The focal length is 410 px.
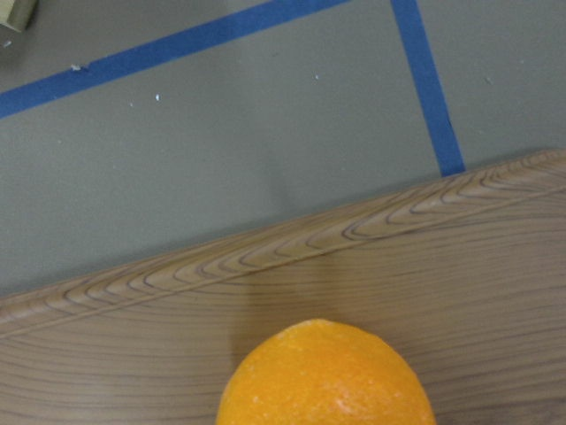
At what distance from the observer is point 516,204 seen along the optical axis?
0.516ft

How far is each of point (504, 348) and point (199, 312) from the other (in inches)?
4.76

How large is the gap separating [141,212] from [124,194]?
0.011 meters

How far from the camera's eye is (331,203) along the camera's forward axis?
172 mm

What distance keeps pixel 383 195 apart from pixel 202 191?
7.5 centimetres

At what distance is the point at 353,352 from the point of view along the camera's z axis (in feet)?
0.424

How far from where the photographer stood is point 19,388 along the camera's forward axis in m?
0.168

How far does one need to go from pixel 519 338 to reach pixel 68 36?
220 mm

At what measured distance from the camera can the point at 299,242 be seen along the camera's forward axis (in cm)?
16.0

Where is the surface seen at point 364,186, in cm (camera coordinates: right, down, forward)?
(3.4, -1.2, 17.1)

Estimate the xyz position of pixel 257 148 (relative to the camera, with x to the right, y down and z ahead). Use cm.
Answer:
(-1.1, -2.8, 17.1)

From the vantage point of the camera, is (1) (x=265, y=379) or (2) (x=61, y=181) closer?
(1) (x=265, y=379)

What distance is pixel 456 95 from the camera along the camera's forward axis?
16.8cm

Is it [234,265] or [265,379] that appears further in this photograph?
[234,265]

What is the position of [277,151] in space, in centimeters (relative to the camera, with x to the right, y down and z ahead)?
(-0.2, -2.6, 17.1)

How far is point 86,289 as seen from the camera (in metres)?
0.166

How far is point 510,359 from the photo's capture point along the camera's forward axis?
16.1 centimetres

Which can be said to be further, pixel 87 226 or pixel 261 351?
pixel 87 226

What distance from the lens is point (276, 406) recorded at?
0.384ft

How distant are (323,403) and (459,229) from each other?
0.085m

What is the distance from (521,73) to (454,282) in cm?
8.9
